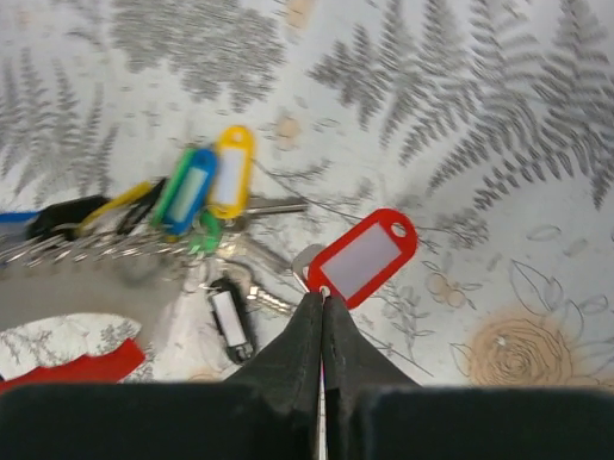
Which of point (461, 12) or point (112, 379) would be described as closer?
point (461, 12)

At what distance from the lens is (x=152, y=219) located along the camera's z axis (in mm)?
238

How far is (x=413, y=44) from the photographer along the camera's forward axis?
206mm

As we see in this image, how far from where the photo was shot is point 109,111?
28.7 centimetres

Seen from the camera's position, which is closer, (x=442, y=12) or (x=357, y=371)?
(x=357, y=371)

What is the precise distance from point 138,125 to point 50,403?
0.876 feet

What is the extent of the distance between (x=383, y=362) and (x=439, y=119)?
5.61 inches

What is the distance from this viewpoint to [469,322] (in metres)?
0.202

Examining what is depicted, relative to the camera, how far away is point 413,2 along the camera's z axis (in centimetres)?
20.5

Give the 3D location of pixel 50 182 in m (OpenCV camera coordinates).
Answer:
(-0.169, -0.031, 0.314)

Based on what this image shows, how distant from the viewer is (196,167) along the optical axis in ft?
0.817

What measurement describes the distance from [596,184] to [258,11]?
0.177 meters

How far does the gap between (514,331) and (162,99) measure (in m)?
0.219

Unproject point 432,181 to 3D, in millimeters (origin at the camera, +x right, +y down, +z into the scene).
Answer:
(55, -21, 206)

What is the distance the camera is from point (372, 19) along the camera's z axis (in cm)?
21.3

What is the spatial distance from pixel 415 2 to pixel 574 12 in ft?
0.209

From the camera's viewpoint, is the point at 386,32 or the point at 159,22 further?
the point at 159,22

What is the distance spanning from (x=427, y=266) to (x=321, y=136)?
0.263 ft

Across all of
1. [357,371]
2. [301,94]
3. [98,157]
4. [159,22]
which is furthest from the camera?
[98,157]

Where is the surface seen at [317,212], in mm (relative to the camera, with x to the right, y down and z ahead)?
(5, -8, 231)

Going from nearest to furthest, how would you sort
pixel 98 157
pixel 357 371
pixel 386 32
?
1. pixel 357 371
2. pixel 386 32
3. pixel 98 157

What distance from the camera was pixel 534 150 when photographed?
0.187 meters

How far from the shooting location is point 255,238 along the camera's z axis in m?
0.248
